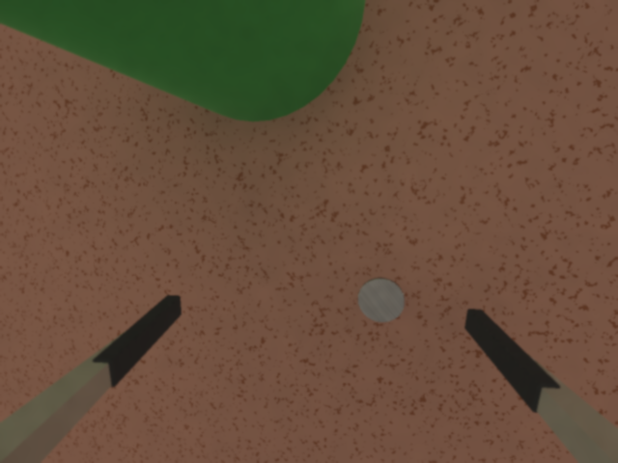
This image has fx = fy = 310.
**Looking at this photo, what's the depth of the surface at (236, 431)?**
The depth is 16.5cm.

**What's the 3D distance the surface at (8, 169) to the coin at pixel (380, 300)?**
Best guess: 21.8cm.

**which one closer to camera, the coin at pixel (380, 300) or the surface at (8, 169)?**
The coin at pixel (380, 300) is the nearer one.

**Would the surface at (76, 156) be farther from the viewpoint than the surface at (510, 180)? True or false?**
True

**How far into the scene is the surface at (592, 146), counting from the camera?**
10.9cm, roughly.

